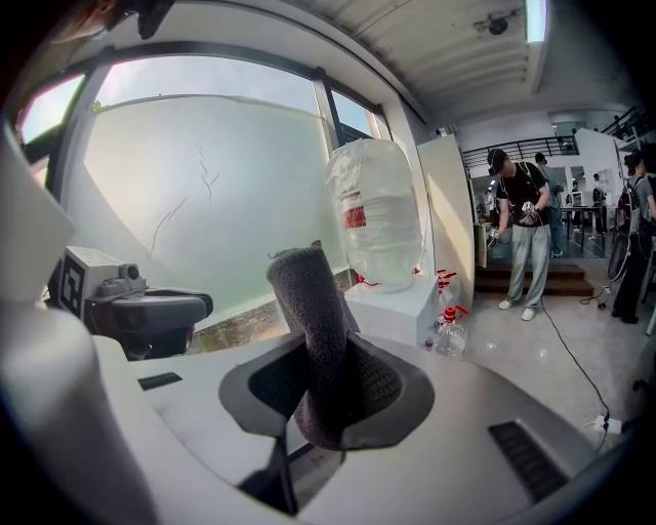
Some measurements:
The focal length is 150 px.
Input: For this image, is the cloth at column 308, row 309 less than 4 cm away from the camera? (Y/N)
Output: N
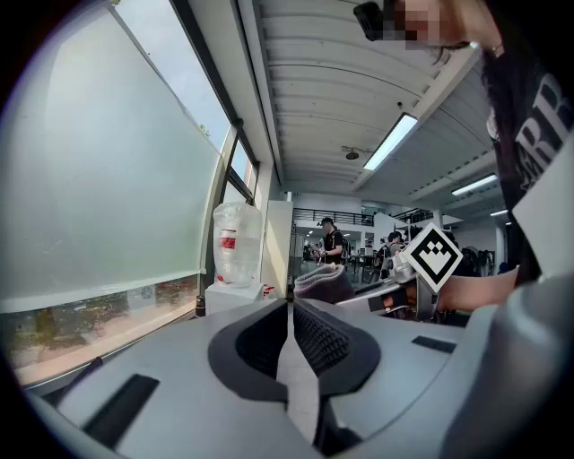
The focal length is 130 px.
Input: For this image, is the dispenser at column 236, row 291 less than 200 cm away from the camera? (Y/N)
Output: Y
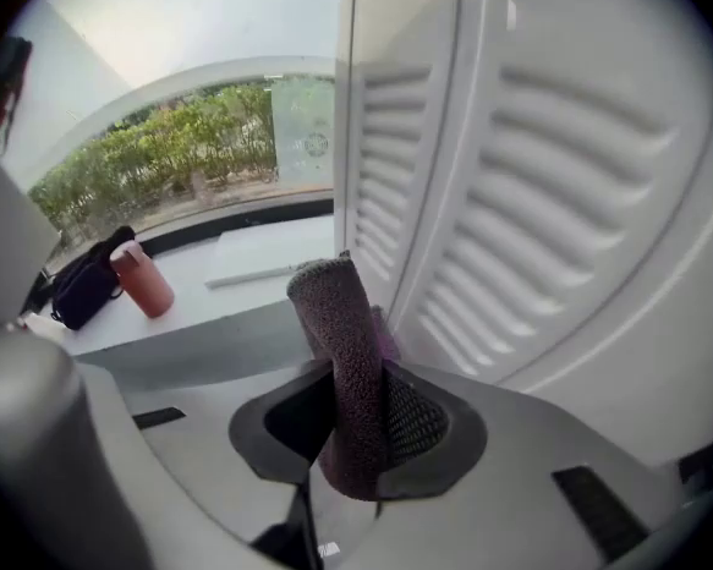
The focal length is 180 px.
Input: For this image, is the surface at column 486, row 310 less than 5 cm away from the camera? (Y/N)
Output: N
